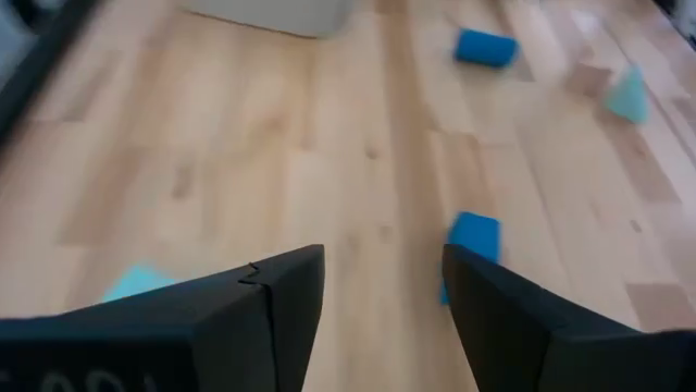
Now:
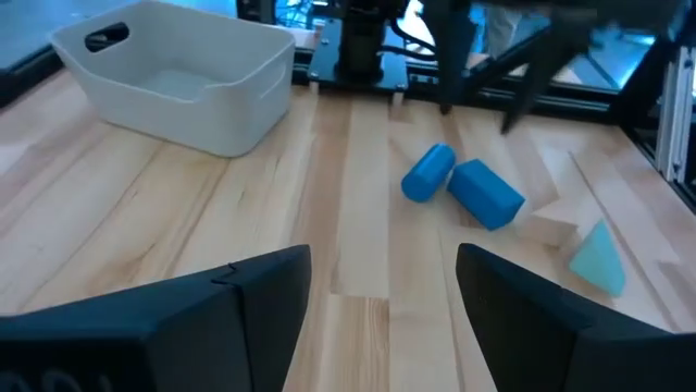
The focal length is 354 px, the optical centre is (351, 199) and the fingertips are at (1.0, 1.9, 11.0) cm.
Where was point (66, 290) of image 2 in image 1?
[239, 140]
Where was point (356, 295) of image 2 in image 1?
[450, 132]
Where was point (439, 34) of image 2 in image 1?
out of view
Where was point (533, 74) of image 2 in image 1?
out of view
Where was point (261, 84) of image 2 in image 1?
out of view
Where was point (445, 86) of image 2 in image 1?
out of view
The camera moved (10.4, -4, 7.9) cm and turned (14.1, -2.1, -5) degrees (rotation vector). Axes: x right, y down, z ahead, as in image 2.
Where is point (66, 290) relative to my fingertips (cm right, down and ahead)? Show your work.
In image 1: (239, 140)
Lens distortion: small
Without the rotation = (239, 140) rotated by (-14.1, 2.1, 5) degrees = (256, 219)
Parallax in x = 256 − 66 = 190 px
Pixels from centre = 256 − 351 = -95 px
Depth = (focal length × move right − pixels from centre × move ahead) ÷ parallax = (354 × 10.4 − (-95) × 7.9) ÷ 190 = (3681.6 − (-750.5)) ÷ 190 = 4432.1 ÷ 190 = 23.3 cm
Right of the camera ≈ -19.0 cm
Down from the camera ≈ 6.1 cm
Offset = (right, down, depth) − fingertips = (-19.0, 6.1, 23.3) − (1.0, 1.9, 11.0) = (-20.0, 4.2, 12.3) cm
Between the fingers? no
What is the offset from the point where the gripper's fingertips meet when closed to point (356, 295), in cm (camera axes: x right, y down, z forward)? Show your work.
In image 1: (450, 132)
Lens distortion: small
Without the rotation = (450, 132) rotated by (-14.1, 2.1, 5) degrees = (464, 229)
Parallax in x = 464 − 356 = 108 px
Pixels from centre = 464 − 351 = 113 px
Depth = (focal length × move right − pixels from centre × move ahead) ÷ parallax = (354 × 10.4 − 113 × 7.9) ÷ 108 = (3681.6 − 892.7) ÷ 108 = 2788.9 ÷ 108 = 25.8 cm
Right of the camera = (x − centre x) × depth ÷ focal length = (356 − 351) × 25.8 ÷ 354 = 0.4 cm
Down from the camera = (y − centre y) × depth ÷ focal length = (295 − 199) × 25.8 ÷ 354 = 7.0 cm
Offset = (right, down, depth) − fingertips = (0.4, 7.0, 25.8) − (1.0, 1.9, 11.0) = (-0.6, 5.1, 14.8) cm
Between the fingers? no
